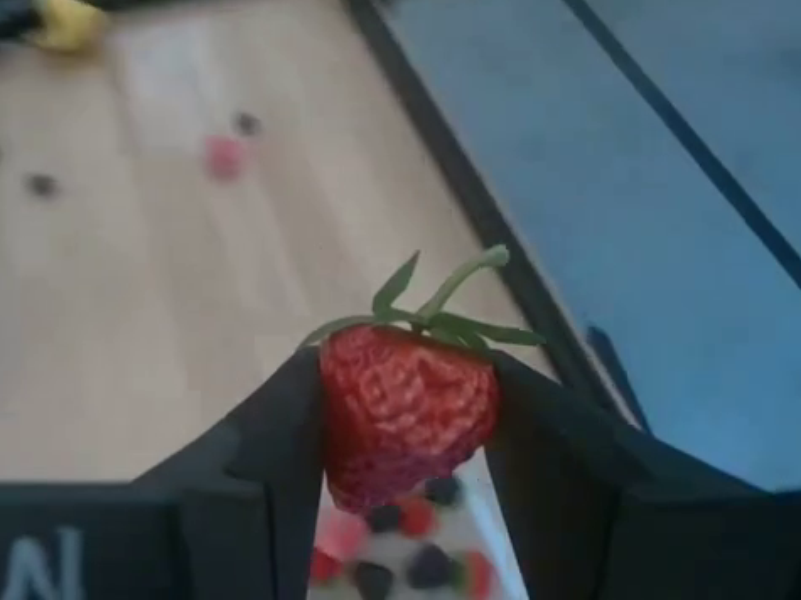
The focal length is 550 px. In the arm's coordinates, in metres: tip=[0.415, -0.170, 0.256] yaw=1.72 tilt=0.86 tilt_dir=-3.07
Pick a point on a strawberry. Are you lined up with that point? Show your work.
Strawberry: at (405, 407)
Where the gripper would land, going straight down: (396, 387)
Gap right in the picture ~ -0.001 m
Gap up in the picture ~ -0.010 m
Picture right, in the arm's axes = (cos(yaw), sin(yaw)) = (cos(1.72), sin(1.72)) = (-0.149, 0.989)
Picture up, in the arm's axes = (-sin(yaw), cos(yaw)) = (-0.989, -0.149)
Move = gap right * picture right + gap up * picture up = -0.001 * (-0.149, 0.989) + (-0.010) * (-0.989, -0.149) = (0.010, 0.001) m
Goal = tip + move = (0.415, -0.170) + (0.010, 0.001) = (0.425, -0.169) m
Length of the move = sqrt(0.010**2 + 0.001**2) = 0.010 m
Lined up (within 0.02 m)? 0.010 < 0.02, so yes
